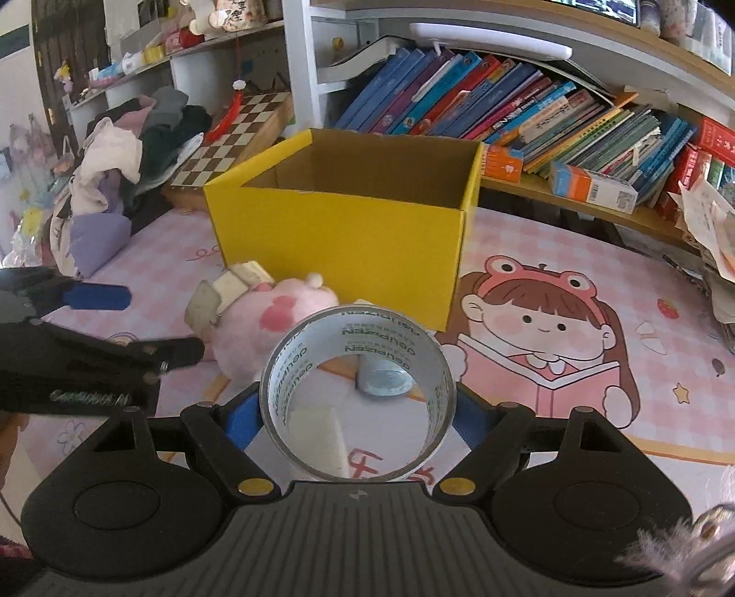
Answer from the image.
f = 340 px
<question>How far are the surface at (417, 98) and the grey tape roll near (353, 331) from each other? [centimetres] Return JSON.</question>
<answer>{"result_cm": 50}</answer>
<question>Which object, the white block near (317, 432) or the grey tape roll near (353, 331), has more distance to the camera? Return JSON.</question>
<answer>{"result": "white block"}</answer>
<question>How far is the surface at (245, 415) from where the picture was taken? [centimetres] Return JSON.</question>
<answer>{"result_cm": 11}</answer>
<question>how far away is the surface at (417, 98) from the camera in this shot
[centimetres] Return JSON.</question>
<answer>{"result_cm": 49}</answer>
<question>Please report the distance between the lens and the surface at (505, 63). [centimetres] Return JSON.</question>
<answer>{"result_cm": 39}</answer>
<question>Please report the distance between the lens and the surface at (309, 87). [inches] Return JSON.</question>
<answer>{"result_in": 18}</answer>
